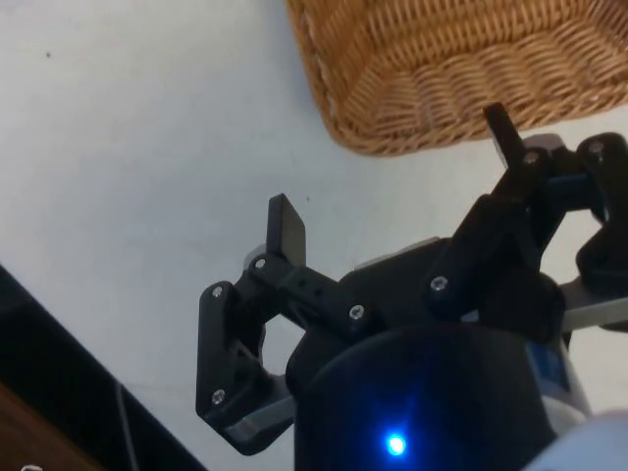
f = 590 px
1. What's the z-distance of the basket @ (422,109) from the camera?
14.3 in
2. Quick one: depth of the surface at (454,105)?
14.1 in
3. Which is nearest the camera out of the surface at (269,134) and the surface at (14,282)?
the surface at (269,134)
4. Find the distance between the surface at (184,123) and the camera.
16.9 in
